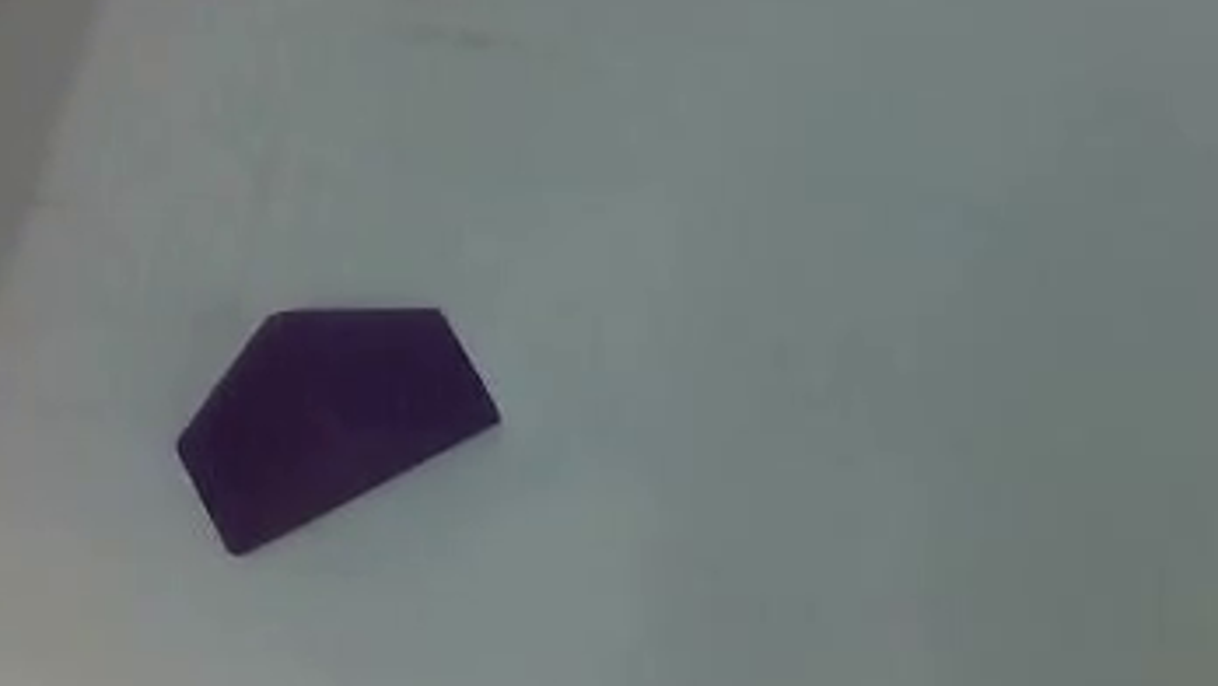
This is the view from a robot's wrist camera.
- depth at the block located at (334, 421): 40 centimeters
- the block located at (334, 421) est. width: 4 centimeters
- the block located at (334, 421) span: 6 centimeters
